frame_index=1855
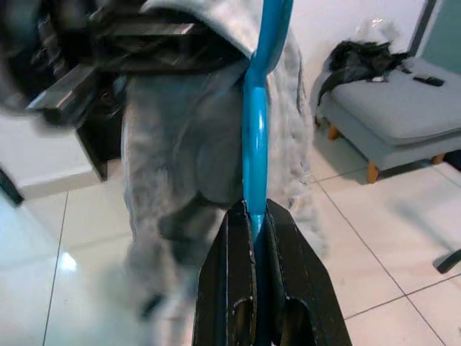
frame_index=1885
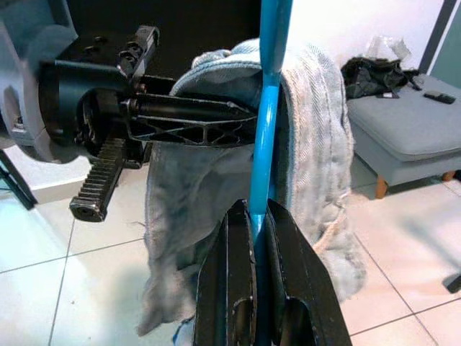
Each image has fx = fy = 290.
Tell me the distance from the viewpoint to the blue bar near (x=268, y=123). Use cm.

9.8

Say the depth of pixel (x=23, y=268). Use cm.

98.4

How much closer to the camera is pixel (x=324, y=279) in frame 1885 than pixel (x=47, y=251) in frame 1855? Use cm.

94.9

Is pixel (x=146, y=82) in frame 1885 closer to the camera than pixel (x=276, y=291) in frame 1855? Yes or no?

no

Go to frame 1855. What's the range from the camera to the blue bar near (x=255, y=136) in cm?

9.3

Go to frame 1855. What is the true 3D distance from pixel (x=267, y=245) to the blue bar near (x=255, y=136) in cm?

3.4

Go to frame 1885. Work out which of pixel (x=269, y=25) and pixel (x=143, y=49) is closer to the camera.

pixel (x=269, y=25)

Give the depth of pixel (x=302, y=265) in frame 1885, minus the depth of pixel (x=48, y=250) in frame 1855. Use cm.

-95.0

